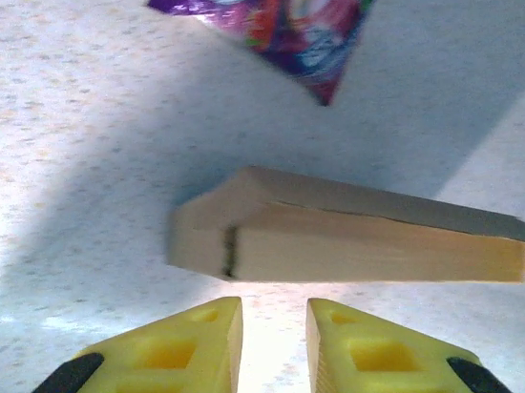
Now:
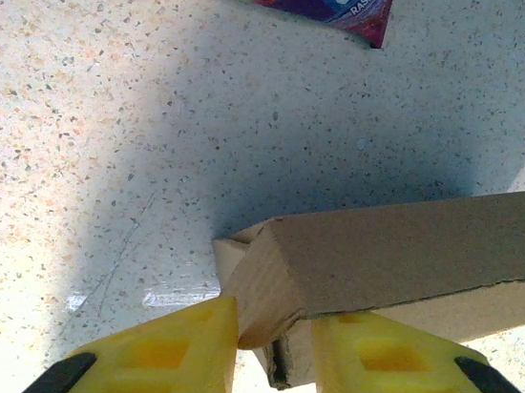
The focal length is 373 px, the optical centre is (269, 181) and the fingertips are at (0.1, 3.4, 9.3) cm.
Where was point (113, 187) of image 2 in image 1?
[98, 155]
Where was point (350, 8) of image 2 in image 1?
[314, 71]
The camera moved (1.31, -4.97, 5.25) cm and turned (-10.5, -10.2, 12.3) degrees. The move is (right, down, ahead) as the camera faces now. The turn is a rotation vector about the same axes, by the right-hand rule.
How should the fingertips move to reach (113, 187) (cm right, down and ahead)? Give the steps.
Match in image 1: (98, 155)
Lens distortion: small
Without the rotation = (98, 155) rotated by (10.5, 10.2, -12.3) degrees = (161, 118)
Shift in y = 118 - 187 = -69 px
Pixels from centre = 118 - 181 = -63 px
Depth = (focal length * move down - pixels from centre * move ahead) / shift = (373 * (-4.97) - (-63) * 5.25) / (-69) = (-1853.81 - (-330.75)) / (-69) = -1523.06 / (-69) = 22.1 cm
Right of the camera = (x - centre x) * depth / focal length = (113 - 269) * 22.1 / 373 = -9.2 cm
Down from the camera = (y - centre y) * depth / focal length = (187 - 181) * 22.1 / 373 = 0.4 cm
From the fingertips = (right, down, depth) - fingertips = (-9.2, 0.4, 22.1) - (0.1, 3.4, 9.3) = (-9.3, -3.0, 12.8) cm
Between the fingers? no
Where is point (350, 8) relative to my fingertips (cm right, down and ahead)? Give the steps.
Match in image 1: (314, 71)
Lens distortion: small
Without the rotation = (314, 71) rotated by (10.5, 10.2, -12.3) degrees = (354, -29)
Shift in y = -29 - 8 = -37 px
Pixels from centre = -29 - 181 = -210 px
Depth = (focal length * move down - pixels from centre * move ahead) / shift = (373 * (-4.97) - (-210) * 5.25) / (-37) = (-1853.81 - (-1102.5)) / (-37) = -751.31 / (-37) = 20.3 cm
Right of the camera = (x - centre x) * depth / focal length = (350 - 269) * 20.3 / 373 = 4.4 cm
Down from the camera = (y - centre y) * depth / focal length = (8 - 181) * 20.3 / 373 = -9.4 cm
From the fingertips = (right, down, depth) - fingertips = (4.4, -9.4, 20.3) - (0.1, 3.4, 9.3) = (4.3, -12.8, 11.0) cm
Between the fingers? no
